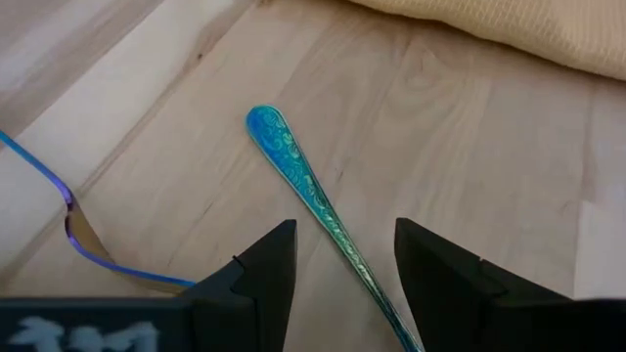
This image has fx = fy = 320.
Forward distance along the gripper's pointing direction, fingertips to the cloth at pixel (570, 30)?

Approximately 7.7 cm.

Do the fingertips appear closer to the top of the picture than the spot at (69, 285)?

Yes.

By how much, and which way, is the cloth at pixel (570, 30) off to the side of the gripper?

Something like 11.7 cm to the right.

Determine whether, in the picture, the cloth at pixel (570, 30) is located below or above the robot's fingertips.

The cloth at pixel (570, 30) appears above the robot's fingertips in the picture.

